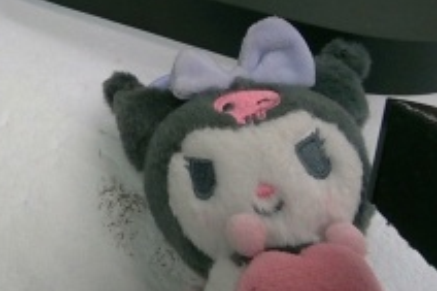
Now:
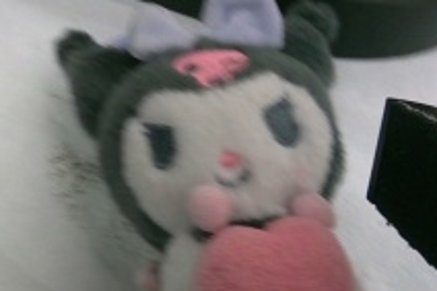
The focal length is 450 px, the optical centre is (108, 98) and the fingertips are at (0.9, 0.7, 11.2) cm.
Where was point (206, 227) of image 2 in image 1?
[245, 252]
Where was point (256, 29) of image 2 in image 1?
[289, 70]
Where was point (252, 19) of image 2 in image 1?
[285, 60]
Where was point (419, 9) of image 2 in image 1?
out of view
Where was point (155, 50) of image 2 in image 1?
[195, 90]
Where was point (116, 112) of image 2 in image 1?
[160, 147]
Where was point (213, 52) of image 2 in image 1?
[248, 92]
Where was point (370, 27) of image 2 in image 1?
[405, 64]
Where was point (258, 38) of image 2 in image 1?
[291, 78]
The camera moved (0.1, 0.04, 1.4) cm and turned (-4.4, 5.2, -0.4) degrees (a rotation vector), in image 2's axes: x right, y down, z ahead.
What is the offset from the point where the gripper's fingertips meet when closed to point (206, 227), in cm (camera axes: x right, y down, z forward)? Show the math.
In image 1: (245, 252)
Lens distortion: small
With the camera's turn undone = (245, 252) rotated by (4.4, -5.2, 0.4) degrees = (198, 212)
Shift in y = 212 - 227 = -15 px
Pixels from centre = 212 - 98 = 114 px
Depth = (focal length * move down - pixels from centre * move ahead) / shift = (450 * 0.04 - 114 * 1.4) / (-15) = (18 - 159.6) / (-15) = -141.6 / (-15) = 9.4 cm
Right of the camera = (x - centre x) * depth / focal length = (206 - 108) * 9.4 / 450 = 2.0 cm
Down from the camera = (y - centre y) * depth / focal length = (227 - 98) * 9.4 / 450 = 2.7 cm
From the fingertips = (right, down, depth) - fingertips = (2.0, 2.7, 9.4) - (0.9, 0.7, 11.2) = (1.1, 2.0, -1.8) cm
Between the fingers? maybe
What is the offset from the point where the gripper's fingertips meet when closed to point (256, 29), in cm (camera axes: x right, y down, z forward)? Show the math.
In image 1: (289, 70)
Lens distortion: small
With the camera's turn undone = (289, 70) rotated by (4.4, -5.2, 0.4) degrees = (245, 38)
Shift in x = 245 - 256 = -11 px
Pixels from centre = 245 - 108 = 137 px
Depth = (focal length * move right - pixels from centre * move ahead) / shift = (450 * 0.1 - 137 * 1.4) / (-11) = (45 - 191.8) / (-11) = -146.8 / (-11) = 13.3 cm
Right of the camera = (x - centre x) * depth / focal length = (256 - 108) * 13.3 / 450 = 4.4 cm
Down from the camera = (y - centre y) * depth / focal length = (29 - 98) * 13.3 / 450 = -2.0 cm
From the fingertips = (right, down, depth) - fingertips = (4.4, -2.0, 13.3) - (0.9, 0.7, 11.2) = (3.5, -2.7, 2.1) cm
Between the fingers? no
